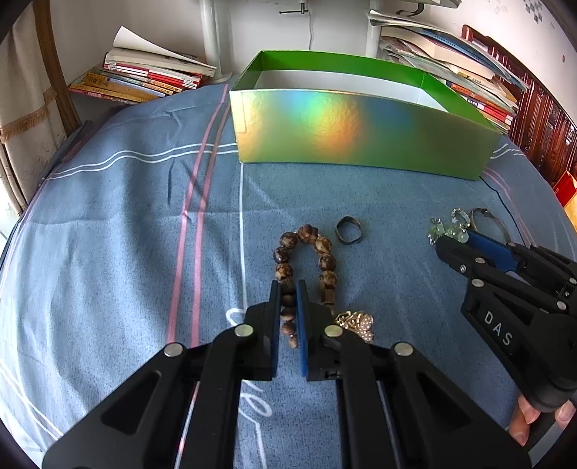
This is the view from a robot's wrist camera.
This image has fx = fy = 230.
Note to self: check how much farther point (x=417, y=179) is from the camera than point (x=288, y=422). 4.3 in
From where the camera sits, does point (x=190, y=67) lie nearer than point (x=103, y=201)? Nope
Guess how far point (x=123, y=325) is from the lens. 4.5 in
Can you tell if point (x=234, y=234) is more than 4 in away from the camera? Yep
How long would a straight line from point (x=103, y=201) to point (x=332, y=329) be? 9.6 in
